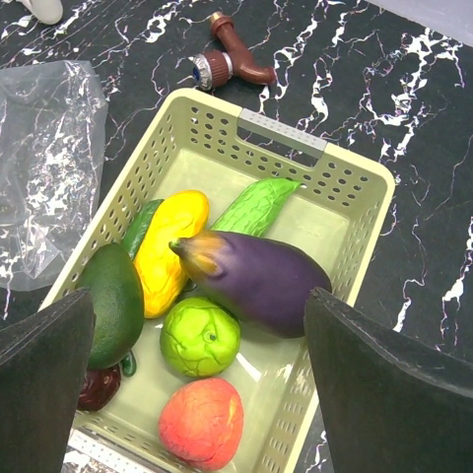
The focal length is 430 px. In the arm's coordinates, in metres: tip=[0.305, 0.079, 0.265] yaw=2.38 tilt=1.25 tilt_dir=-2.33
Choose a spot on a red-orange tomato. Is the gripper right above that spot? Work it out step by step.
Red-orange tomato: pixel (205, 421)
Spot straight below the gripper: (196, 357)
Error right in the picture ≈ 0.007 m
Error up in the picture ≈ -0.045 m
Picture right, in the arm's axes = (cos(yaw), sin(yaw)) = (cos(2.38), sin(2.38)) = (-0.724, 0.690)
Picture up, in the arm's axes = (-sin(yaw), cos(yaw)) = (-0.690, -0.724)
Move = error right · picture right + error up · picture up = 0.007 · (-0.724, 0.690) + (-0.045) · (-0.690, -0.724) = (0.026, 0.037) m
New position = tip + move = (0.305, 0.079) + (0.026, 0.037) = (0.331, 0.116) m
Length of the move = √(0.026² + 0.037²) = 0.045 m
Lined up (within 0.02 m)? 0.045 ≥ 0.02, so no
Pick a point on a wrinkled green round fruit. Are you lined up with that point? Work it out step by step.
Wrinkled green round fruit: pixel (199, 335)
Spot straight below the gripper: (196, 357)
Error right in the picture ≈ 0.003 m
Error up in the picture ≈ 0.016 m
Picture right, in the arm's axes = (cos(yaw), sin(yaw)) = (cos(2.38), sin(2.38)) = (-0.724, 0.690)
Picture up, in the arm's axes = (-sin(yaw), cos(yaw)) = (-0.690, -0.724)
Move = error right · picture right + error up · picture up = 0.003 · (-0.724, 0.690) + 0.016 · (-0.690, -0.724) = (-0.013, -0.010) m
New position = tip + move = (0.305, 0.079) + (-0.013, -0.010) = (0.292, 0.069) m
Length of the move = √((-0.013)² + (-0.010)²) = 0.016 m
Lined up (within 0.02 m)? 0.016 < 0.02, so yes
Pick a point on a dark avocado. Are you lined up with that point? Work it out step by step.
Dark avocado: pixel (115, 300)
Spot straight below the gripper: (196, 357)
Error right in the picture ≈ -0.059 m
Error up in the picture ≈ 0.039 m
Picture right, in the arm's axes = (cos(yaw), sin(yaw)) = (cos(2.38), sin(2.38)) = (-0.724, 0.690)
Picture up, in the arm's axes = (-sin(yaw), cos(yaw)) = (-0.690, -0.724)
Move = error right · picture right + error up · picture up = -0.059 · (-0.724, 0.690) + 0.039 · (-0.690, -0.724) = (0.016, -0.069) m
New position = tip + move = (0.305, 0.079) + (0.016, -0.069) = (0.321, 0.010) m
Length of the move = √(0.016² + (-0.069)²) = 0.071 m
Lined up (within 0.02 m)? 0.071 ≥ 0.02, so no
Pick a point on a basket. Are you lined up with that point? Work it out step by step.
Basket: pixel (283, 128)
Spot straight below the gripper: (196, 357)
Error right in the picture ≈ 0.075 m
Error up in the picture ≈ 0.188 m
Picture right, in the arm's axes = (cos(yaw), sin(yaw)) = (cos(2.38), sin(2.38)) = (-0.724, 0.690)
Picture up, in the arm's axes = (-sin(yaw), cos(yaw)) = (-0.690, -0.724)
Move = error right · picture right + error up · picture up = 0.075 · (-0.724, 0.690) + 0.188 · (-0.690, -0.724) = (-0.184, -0.084) m
New position = tip + move = (0.305, 0.079) + (-0.184, -0.084) = (0.121, -0.005) m
Length of the move = √((-0.184)² + (-0.084)²) = 0.202 m
Lined up (within 0.02 m)? 0.202 ≥ 0.02, so no
